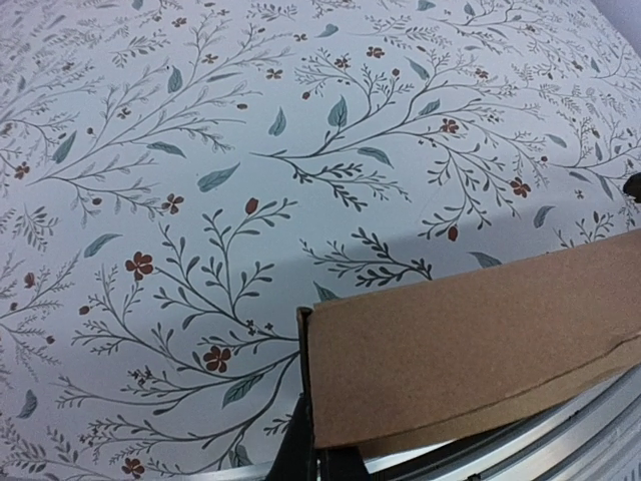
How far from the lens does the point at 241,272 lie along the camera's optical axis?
200 millimetres

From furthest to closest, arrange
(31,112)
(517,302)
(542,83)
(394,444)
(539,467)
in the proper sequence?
(542,83) > (31,112) > (539,467) > (517,302) > (394,444)

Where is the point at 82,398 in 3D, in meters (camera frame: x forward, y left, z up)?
(0.165, 0.150, -0.104)

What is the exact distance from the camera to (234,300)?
0.194 m

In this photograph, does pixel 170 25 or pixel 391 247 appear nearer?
pixel 391 247

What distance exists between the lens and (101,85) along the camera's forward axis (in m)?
0.249

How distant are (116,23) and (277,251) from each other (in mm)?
324

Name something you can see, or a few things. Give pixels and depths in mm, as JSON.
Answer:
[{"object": "box", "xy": [471, 342], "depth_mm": 87}]

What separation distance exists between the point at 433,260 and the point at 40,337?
27.2 centimetres

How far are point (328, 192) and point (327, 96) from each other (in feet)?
0.277

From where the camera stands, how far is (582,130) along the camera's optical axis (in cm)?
26.3

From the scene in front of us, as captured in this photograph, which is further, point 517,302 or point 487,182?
point 487,182

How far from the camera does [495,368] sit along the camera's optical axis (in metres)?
0.078

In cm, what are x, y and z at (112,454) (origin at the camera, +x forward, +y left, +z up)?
(15.5, 12.6, -13.5)

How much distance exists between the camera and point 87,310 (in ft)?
0.606

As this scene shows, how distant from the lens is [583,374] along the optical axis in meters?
0.077

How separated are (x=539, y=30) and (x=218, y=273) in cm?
46.4

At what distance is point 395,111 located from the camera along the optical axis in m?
0.248
